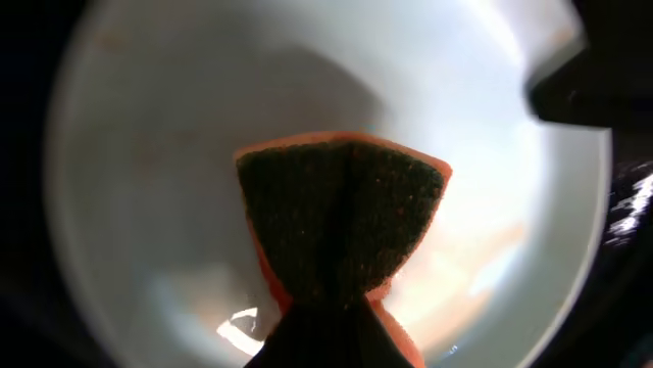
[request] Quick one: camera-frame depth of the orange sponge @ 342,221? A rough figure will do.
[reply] 8 cm.
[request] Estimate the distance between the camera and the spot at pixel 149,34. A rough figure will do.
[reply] 11 cm.
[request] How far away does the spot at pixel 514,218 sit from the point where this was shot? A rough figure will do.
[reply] 15 cm.
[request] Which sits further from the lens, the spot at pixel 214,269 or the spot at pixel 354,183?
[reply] The spot at pixel 214,269.
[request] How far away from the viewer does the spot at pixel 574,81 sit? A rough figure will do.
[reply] 12 cm.
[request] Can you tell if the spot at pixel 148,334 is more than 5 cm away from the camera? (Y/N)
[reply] Y.
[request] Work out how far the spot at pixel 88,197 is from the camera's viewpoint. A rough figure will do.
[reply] 11 cm.
